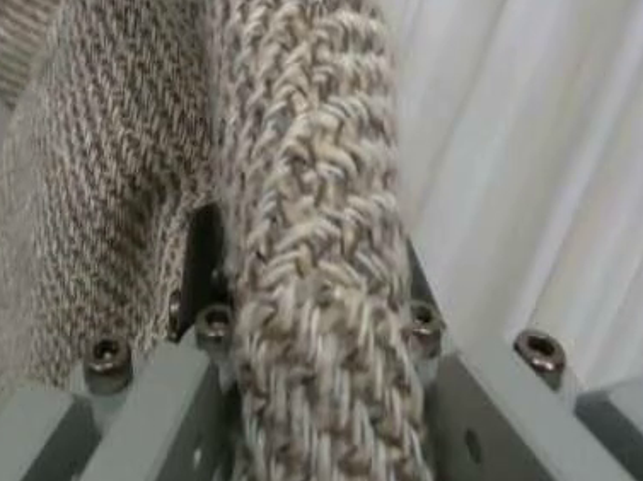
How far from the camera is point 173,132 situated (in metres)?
0.15

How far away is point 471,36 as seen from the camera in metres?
0.41

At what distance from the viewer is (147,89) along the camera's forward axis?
14.9 centimetres

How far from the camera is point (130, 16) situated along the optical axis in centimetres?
14.7

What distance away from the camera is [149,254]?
0.517 feet

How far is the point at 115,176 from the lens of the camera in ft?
0.50

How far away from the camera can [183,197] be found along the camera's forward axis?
6.01 inches
